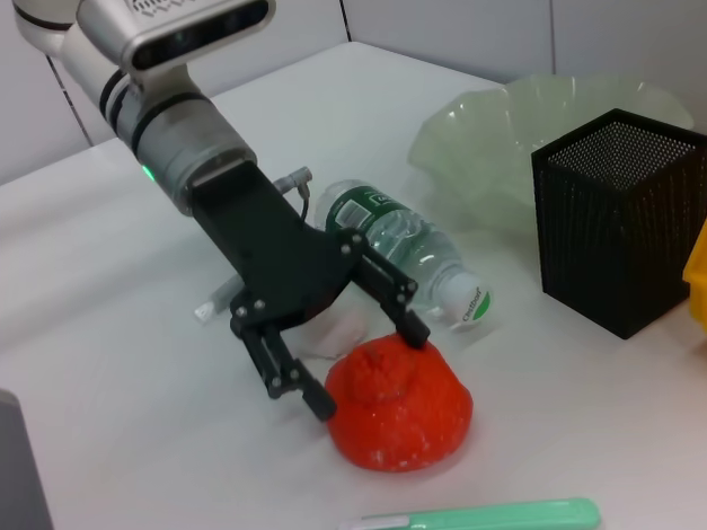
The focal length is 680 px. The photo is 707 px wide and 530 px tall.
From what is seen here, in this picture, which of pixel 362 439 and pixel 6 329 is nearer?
pixel 362 439

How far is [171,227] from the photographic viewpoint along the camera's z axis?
0.673 meters

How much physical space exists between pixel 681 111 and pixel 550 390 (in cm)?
26.3

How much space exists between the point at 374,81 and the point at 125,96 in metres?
0.505

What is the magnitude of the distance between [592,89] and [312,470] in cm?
41.8

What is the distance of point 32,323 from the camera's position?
58.8 centimetres

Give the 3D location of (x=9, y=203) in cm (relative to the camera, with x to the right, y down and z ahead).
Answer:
(-39.9, -7.1, 80.5)

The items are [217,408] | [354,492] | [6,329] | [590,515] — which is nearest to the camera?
[590,515]

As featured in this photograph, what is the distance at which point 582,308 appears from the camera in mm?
443

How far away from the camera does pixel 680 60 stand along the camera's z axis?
57.9 cm

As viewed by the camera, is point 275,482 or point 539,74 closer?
point 275,482

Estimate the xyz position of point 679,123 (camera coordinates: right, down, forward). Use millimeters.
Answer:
(247, -107, 521)

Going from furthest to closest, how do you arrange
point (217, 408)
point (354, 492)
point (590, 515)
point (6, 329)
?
point (6, 329) → point (217, 408) → point (354, 492) → point (590, 515)

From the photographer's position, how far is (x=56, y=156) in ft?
2.923

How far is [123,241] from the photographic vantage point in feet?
2.199

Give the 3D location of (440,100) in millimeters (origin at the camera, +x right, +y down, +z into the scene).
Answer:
(99, -187, 778)

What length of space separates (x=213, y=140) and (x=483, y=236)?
24.0 cm

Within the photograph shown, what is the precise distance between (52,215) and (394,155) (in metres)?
0.376

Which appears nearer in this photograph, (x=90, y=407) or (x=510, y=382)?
(x=510, y=382)

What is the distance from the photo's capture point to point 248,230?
1.239ft

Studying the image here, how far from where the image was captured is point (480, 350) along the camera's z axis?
0.443 meters

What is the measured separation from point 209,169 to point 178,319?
185 millimetres

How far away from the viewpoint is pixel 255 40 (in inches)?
37.93
